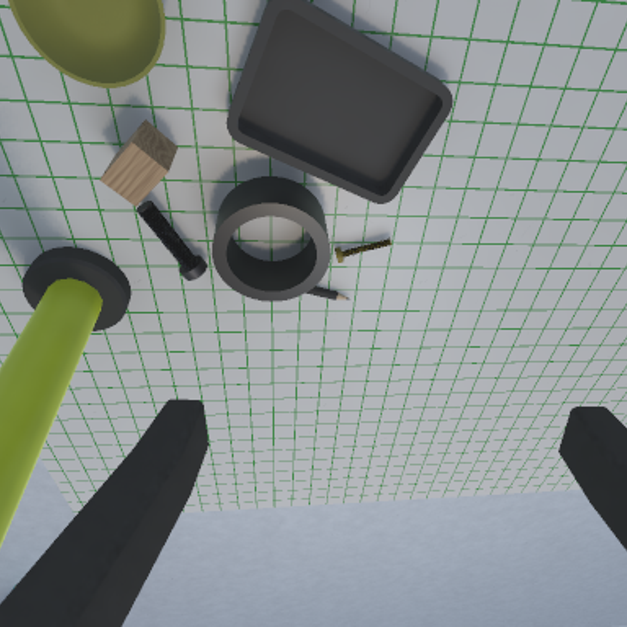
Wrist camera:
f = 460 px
**How should I move, left or right, to get my gripper in line with the bolt seen at (173, 242)? Use a full sentence.**
With respect to the fingers, the bolt seen at (173, 242) is located on the left.

**the move, not forward, that aims the claw at the bowl seen at (95, 36)? [centimeters] Use a full sentence.**
Relative to where the gripper currently aims, the bowl seen at (95, 36) lies 17.6 centimetres to the left and 11.1 centimetres up.

**Camera-to-tray seen at (335, 102) range? [centimeters] Use a full sentence.**
From the viewpoint of this photo, the tray seen at (335, 102) is 35.8 centimetres away.

**How far do I need to slide sideways to line up with the tray seen at (335, 102)? [centimeters] Use a full sentence.**
I need to move sideways to line up with the tray seen at (335, 102), and the move is 1.4 centimetres to the left.

**How far is the point at (335, 360) from my fingertips? [centimeters] Use a full sentence.**
The distance separating the point at (335, 360) from the fingertips is 43.3 centimetres.

